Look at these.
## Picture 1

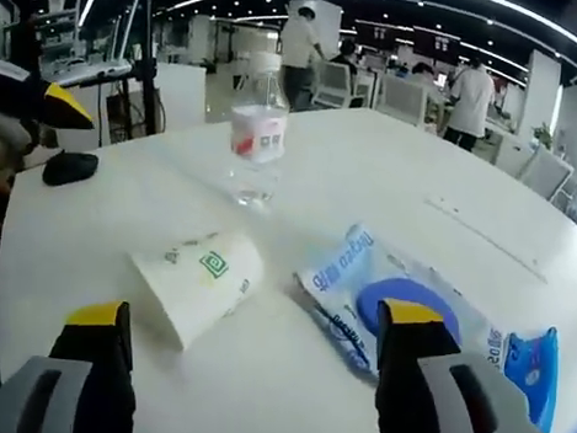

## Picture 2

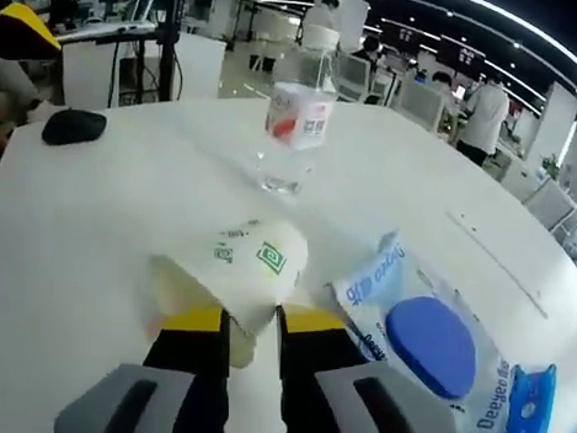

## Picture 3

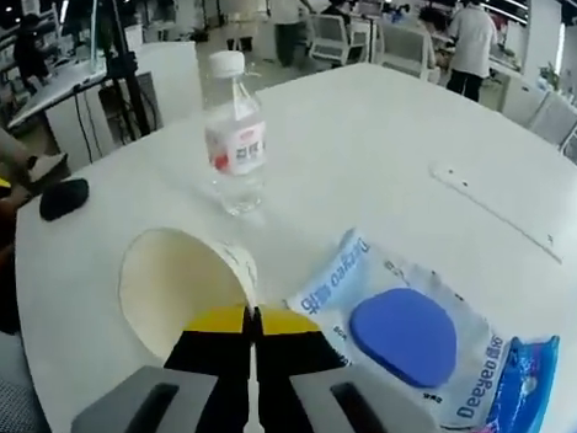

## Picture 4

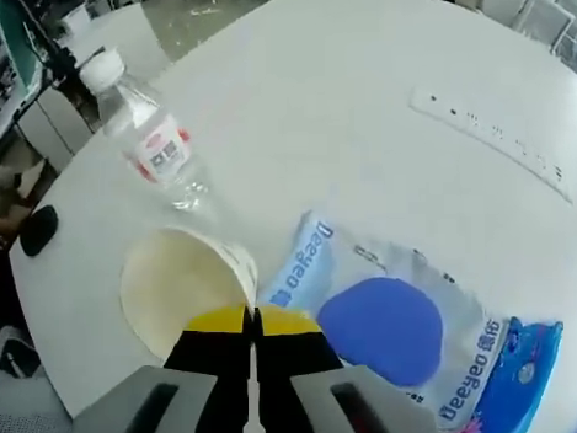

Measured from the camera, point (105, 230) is 26.4 cm away.
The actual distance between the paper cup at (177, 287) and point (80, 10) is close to 294.8 cm.
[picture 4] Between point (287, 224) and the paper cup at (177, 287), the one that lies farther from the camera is point (287, 224).
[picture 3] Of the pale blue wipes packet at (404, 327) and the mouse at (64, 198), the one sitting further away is the mouse.
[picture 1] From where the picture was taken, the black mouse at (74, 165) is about 28.0 cm away.
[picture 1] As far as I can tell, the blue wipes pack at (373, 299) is 20.4 cm from the camera.
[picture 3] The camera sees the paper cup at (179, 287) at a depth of 11.4 cm.
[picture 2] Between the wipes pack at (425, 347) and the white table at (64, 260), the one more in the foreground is the white table.
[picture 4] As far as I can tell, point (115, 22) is 105.3 cm from the camera.
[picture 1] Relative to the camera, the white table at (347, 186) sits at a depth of 39.2 cm.
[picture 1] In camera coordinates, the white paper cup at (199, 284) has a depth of 14.3 cm.
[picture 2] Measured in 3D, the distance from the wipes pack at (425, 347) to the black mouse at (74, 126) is 44.2 cm.
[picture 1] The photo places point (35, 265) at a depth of 16.1 cm.
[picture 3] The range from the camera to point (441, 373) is 15.9 cm.
